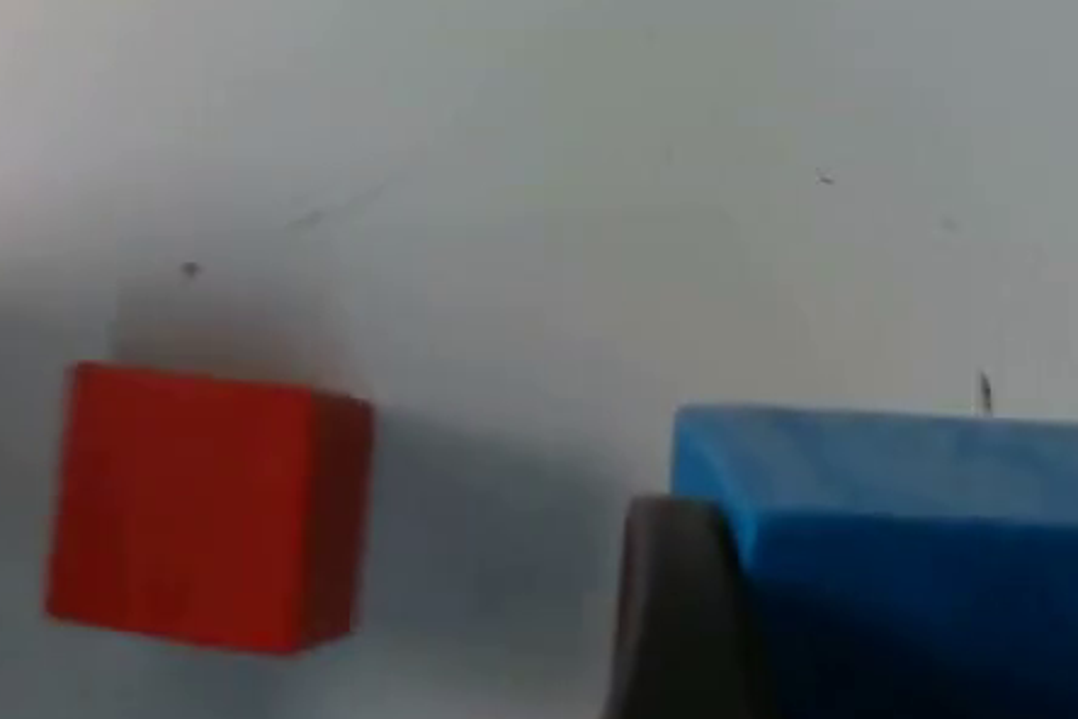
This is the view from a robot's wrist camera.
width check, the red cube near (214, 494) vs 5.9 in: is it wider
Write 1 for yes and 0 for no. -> 0
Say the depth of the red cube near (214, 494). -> Its depth is about 27.8 cm.
